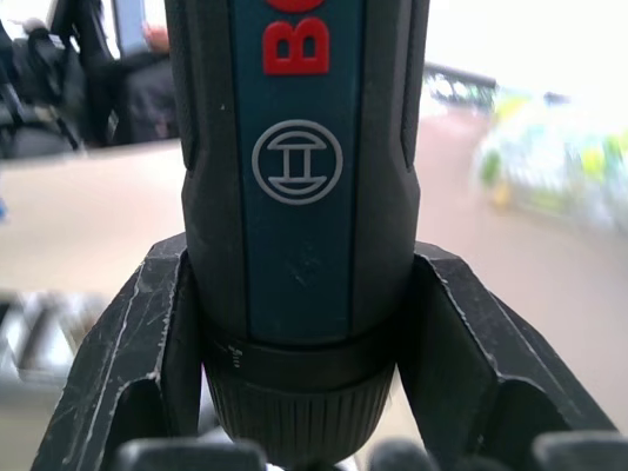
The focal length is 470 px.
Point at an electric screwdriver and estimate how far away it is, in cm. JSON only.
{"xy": [299, 12], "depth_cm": 5.6}
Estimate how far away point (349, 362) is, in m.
0.073
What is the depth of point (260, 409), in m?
0.078
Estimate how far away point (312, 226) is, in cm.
6.3
